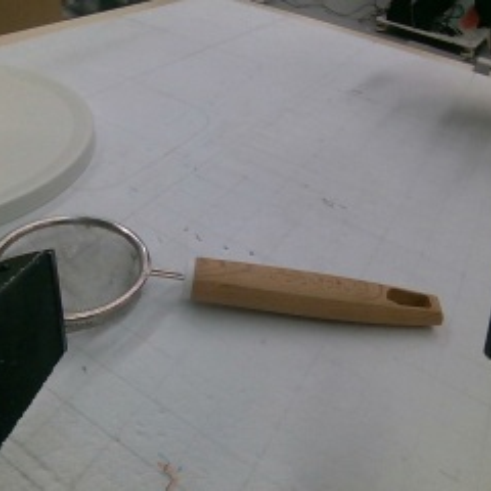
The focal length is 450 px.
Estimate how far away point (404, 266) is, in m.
0.248
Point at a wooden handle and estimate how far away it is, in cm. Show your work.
Pixel: (244, 285)
Endpoints: (192, 278), (440, 313)
Size in pixels = sqrt((440 - 192)^2 + (313 - 278)^2) = 250 px
True size ≈ 11.7 cm
Distance = focal length * true size / size in pixels = 450 * 11.7 / 250 = 21.1 cm
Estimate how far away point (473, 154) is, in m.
0.368
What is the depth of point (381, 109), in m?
0.411
